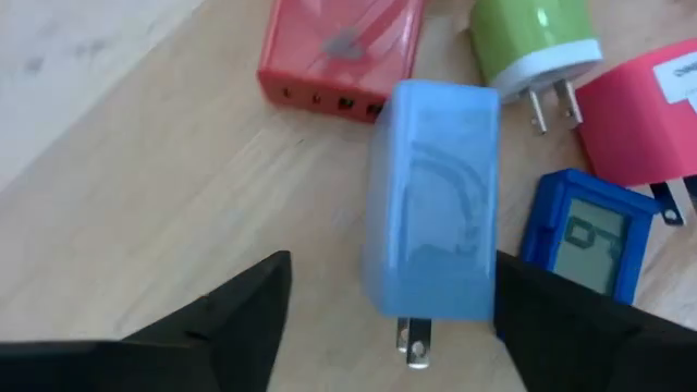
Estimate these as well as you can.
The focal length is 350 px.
Q: When the red block @ 340,47 is pulled away from the green charger, which side of the red block @ 340,47 goes last, left or right?
A: Right.
Q: If every pixel's x is replaced by the image width minus x, which side of the green charger does the red block @ 340,47 land on, right or left?
A: Right.
